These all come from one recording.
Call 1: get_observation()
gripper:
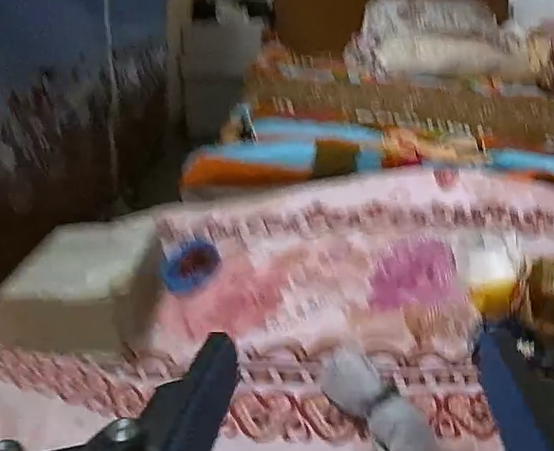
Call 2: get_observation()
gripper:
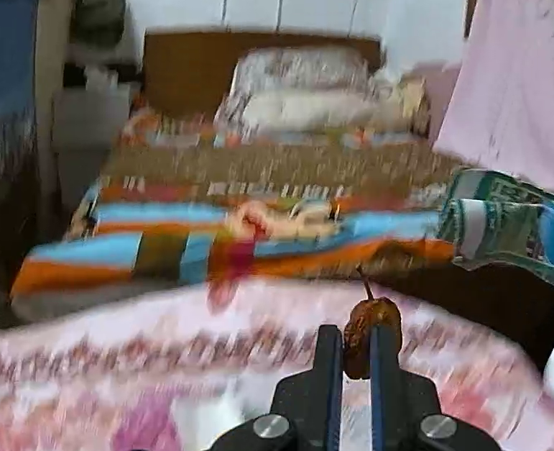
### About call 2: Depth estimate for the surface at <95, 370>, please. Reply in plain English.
Its depth is about 0.284m.

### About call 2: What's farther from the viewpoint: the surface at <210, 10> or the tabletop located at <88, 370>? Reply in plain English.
The surface at <210, 10> is deeper.

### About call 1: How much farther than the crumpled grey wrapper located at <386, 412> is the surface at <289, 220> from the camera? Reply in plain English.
0.197m behind.

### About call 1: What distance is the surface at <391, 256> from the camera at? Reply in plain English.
The depth is 0.295m.

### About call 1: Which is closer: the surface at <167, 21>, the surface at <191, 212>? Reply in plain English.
the surface at <191, 212>

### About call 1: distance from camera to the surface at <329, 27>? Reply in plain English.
Around 2.351m.

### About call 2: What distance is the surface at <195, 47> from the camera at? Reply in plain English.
The surface at <195, 47> sits about 2.358m away.

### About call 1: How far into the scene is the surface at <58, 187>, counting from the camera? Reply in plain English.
Its depth is about 0.953m.

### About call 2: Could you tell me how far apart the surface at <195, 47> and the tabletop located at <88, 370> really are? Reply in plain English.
2.376m or so.

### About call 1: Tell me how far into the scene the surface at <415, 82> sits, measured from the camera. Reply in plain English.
I'd say 1.782m.

